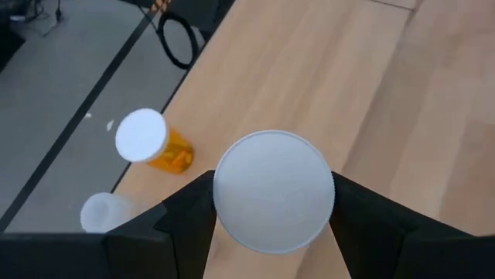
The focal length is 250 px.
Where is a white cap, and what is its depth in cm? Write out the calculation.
Location: (273, 190)
Endpoints: (273, 130), (273, 253)
Size in pixels = 253 - 130 = 123 px
Physical size ≈ 4.3 cm
Depth = focal length × physical size / size in pixels = 250 × 4.3 / 123 = 8.7 cm
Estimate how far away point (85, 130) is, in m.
1.393
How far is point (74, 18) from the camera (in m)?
1.712
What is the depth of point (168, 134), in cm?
19.6
